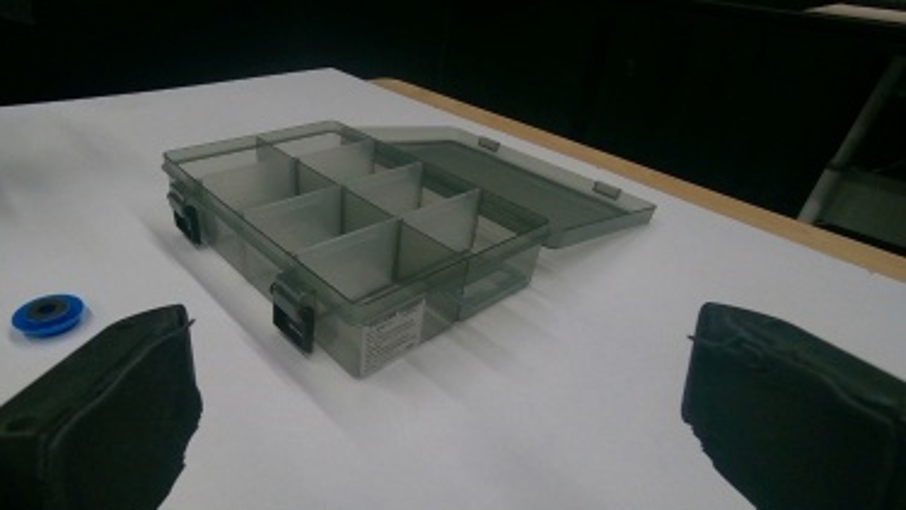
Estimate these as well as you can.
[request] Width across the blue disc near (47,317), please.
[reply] 2.9 cm
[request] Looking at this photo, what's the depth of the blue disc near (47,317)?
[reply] 23.8 cm
